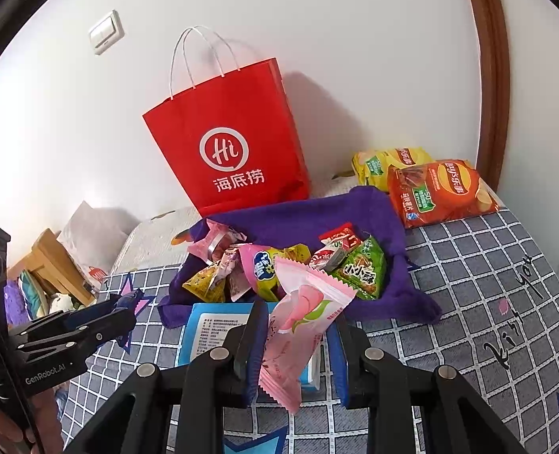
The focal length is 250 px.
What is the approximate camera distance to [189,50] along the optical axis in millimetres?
367

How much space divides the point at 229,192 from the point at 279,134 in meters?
0.149

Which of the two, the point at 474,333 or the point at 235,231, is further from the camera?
the point at 235,231

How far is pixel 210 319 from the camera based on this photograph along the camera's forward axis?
262 millimetres

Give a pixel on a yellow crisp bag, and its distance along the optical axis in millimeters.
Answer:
[387, 163], 412 millimeters

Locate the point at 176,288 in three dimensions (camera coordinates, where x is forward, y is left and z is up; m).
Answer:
(0.344, 0.159, -0.092)

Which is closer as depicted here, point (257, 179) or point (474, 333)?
point (474, 333)

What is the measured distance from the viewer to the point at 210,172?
41.8 centimetres

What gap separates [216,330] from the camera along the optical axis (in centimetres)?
24.8

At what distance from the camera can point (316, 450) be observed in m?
0.166

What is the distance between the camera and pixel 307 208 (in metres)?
0.415

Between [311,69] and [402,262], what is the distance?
38.0 centimetres

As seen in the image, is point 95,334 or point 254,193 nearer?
point 95,334

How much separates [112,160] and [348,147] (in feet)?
1.943

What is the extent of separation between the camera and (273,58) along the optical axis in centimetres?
37.0

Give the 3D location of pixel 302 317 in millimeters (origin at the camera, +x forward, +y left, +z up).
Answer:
(108, -10, -42)

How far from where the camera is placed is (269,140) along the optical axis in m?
0.371

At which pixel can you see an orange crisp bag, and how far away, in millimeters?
[439, 189], 327 millimeters

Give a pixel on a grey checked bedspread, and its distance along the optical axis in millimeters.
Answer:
[490,292], 221 millimeters

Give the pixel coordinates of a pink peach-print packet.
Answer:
(303, 324)

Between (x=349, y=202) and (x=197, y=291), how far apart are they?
27.4cm
